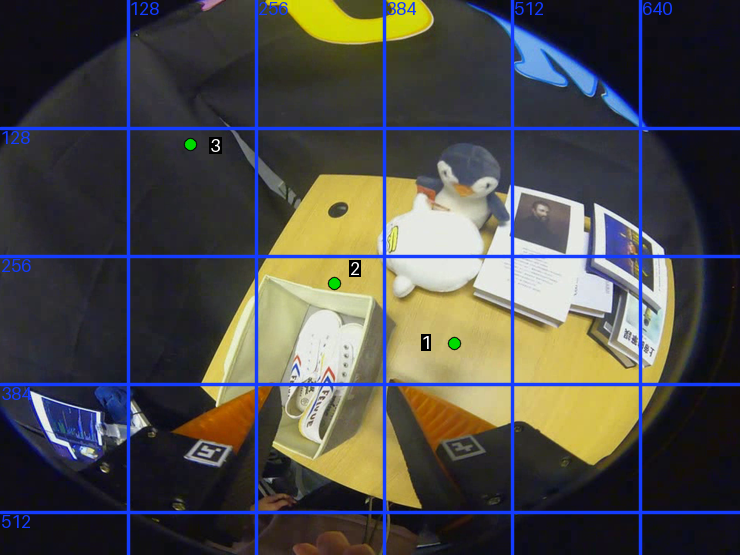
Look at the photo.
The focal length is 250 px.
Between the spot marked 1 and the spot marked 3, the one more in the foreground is the spot marked 1.
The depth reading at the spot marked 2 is 531 mm.
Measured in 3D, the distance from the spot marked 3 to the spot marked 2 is 721 mm.
